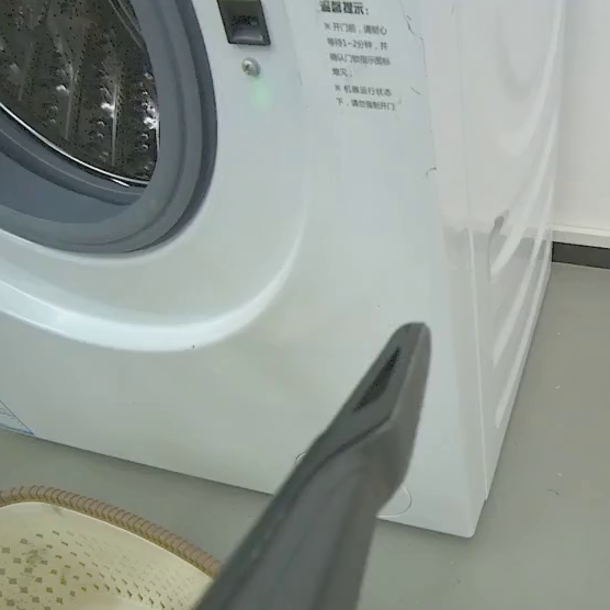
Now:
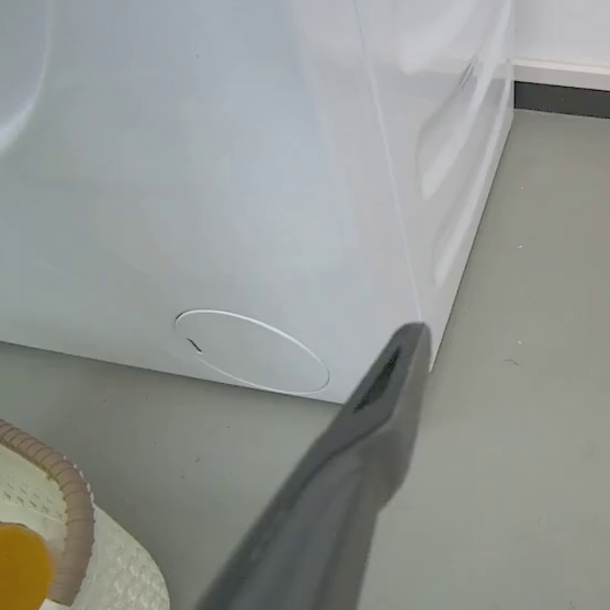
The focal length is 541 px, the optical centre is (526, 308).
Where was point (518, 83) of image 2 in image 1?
[556, 244]
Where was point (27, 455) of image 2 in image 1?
[199, 566]
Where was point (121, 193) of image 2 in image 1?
[290, 372]
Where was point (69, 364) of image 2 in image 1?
[187, 482]
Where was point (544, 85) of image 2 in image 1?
[577, 245]
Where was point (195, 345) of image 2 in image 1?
hidden
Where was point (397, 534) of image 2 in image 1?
out of view
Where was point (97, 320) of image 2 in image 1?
[229, 452]
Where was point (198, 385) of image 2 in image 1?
hidden
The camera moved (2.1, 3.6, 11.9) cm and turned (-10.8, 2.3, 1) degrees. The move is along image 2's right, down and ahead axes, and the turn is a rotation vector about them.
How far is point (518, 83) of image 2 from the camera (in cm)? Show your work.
Match in image 1: (556, 244)
Lens distortion: small
Corrected for the turn = (556, 244) rotated by (10.8, -2.3, -1) degrees = (533, 137)
Parallax in y = 137 − 83 = 54 px
Pixels from centre = 137 − 308 = -171 px
Depth = (focal length × move down − pixels from centre × move ahead) / parallax = (541 × 3.6 − (-171) × 11.9) / 54 = (1947.6 − (-2034.9)) / 54 = 3982.5 / 54 = 73.8 cm
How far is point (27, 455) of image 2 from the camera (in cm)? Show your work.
Match in image 1: (199, 566)
Lens distortion: too large to triangulate
Depth by eye ≈ 28.2 cm
